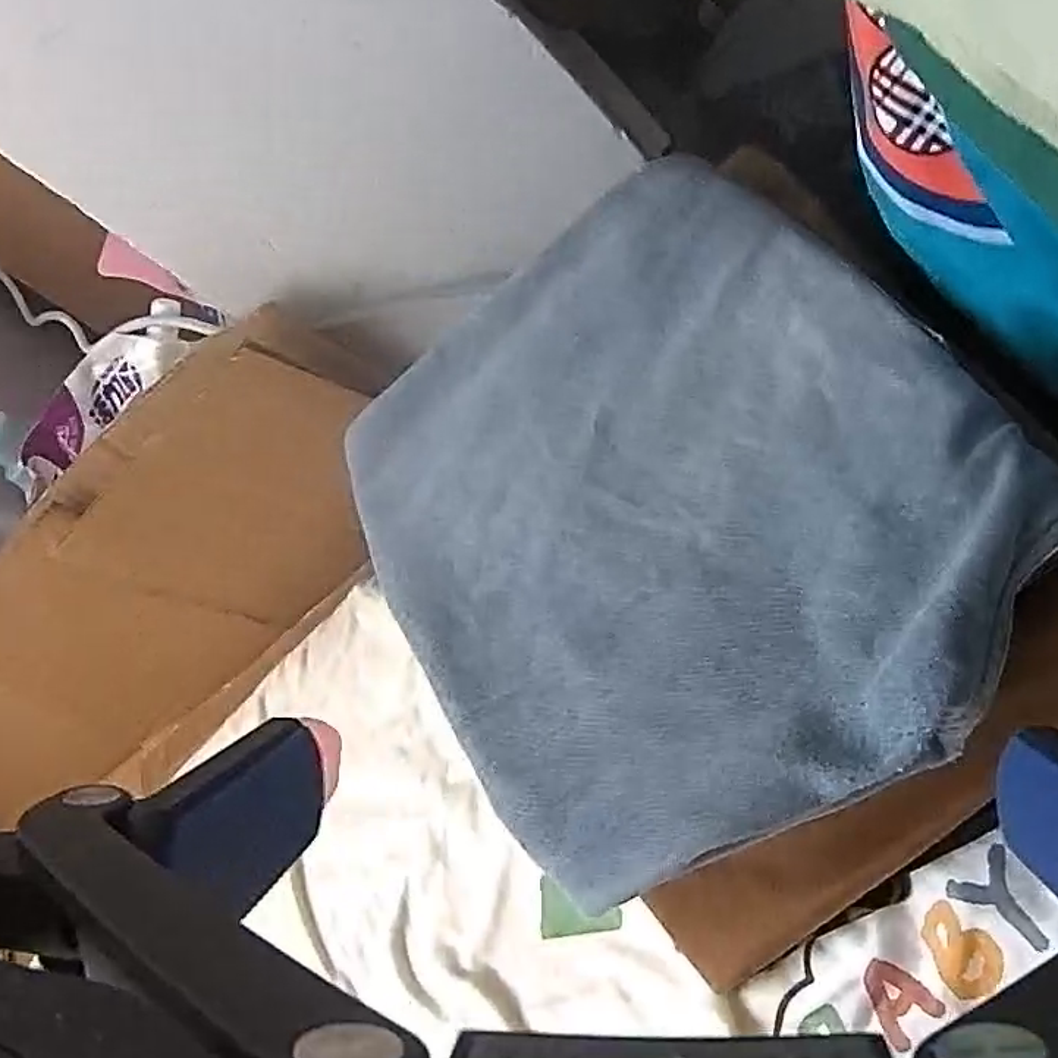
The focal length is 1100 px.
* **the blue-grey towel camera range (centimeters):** 44
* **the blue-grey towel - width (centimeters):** 25
